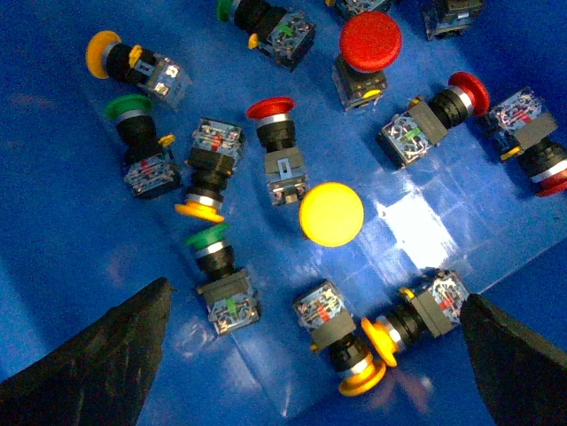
> Distance between the point at (389, 134) and the point at (366, 179) please
Measure in inches.
1.6
> What's the depth of the green-capped switch @ (213, 257) in this frame? Measure in inches. Not visible? Then just say "missing".
10.2
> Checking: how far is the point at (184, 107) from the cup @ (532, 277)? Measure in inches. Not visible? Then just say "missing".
missing
